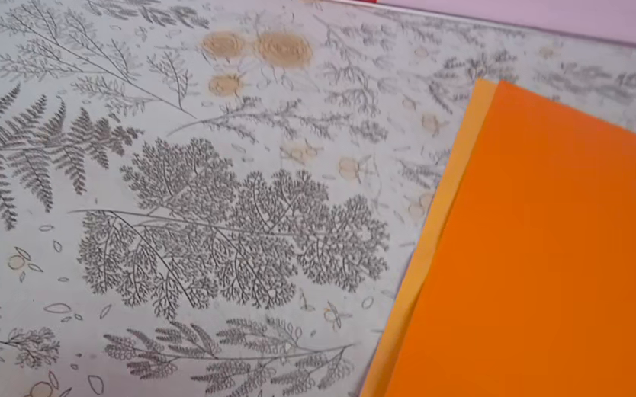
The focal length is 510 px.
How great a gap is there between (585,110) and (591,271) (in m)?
0.128

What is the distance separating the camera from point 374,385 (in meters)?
0.214

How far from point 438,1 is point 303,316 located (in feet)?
0.978

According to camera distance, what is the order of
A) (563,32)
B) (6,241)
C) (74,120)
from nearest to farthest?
(6,241) < (74,120) < (563,32)

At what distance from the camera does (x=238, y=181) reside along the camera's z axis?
26.9 cm

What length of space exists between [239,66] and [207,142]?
0.222 ft

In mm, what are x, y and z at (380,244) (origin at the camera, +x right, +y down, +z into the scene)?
(29, 23, 262)

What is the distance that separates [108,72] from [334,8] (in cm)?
17.2

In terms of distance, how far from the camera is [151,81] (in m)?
0.303

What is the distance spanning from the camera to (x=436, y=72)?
36.2 centimetres

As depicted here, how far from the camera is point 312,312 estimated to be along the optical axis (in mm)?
230

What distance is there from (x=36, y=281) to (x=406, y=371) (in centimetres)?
16.6

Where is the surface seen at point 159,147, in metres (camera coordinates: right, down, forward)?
(-0.089, -0.025, 0.271)

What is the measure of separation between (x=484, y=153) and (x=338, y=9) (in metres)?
0.149

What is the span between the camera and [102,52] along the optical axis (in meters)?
0.311

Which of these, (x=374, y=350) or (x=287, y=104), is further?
(x=287, y=104)

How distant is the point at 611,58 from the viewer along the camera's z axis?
16.15 inches

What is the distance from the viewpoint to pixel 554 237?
0.286 metres

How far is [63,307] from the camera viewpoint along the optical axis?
205 mm

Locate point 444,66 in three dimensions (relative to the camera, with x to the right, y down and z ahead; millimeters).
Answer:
(80, -80, 367)

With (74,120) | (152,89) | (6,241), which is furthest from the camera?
(152,89)

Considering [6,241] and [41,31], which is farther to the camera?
[41,31]

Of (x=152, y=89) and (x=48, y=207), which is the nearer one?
(x=48, y=207)
